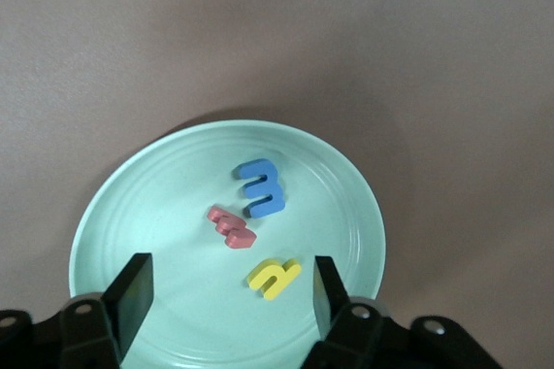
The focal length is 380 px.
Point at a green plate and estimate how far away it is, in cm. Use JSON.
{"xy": [206, 320], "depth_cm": 26.8}
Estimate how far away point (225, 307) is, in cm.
26.7
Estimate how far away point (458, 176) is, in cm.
28.1
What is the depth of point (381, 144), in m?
0.263
